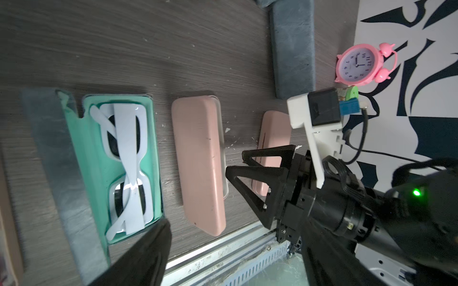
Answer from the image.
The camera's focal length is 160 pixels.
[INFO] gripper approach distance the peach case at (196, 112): 4 inches
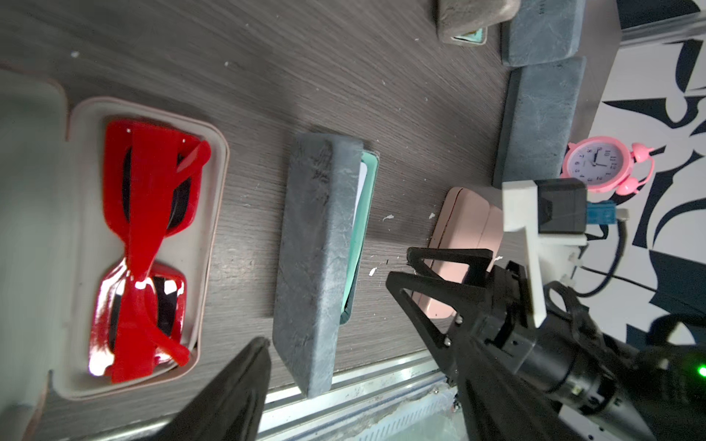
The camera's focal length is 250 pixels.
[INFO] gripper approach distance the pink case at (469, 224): 8 inches
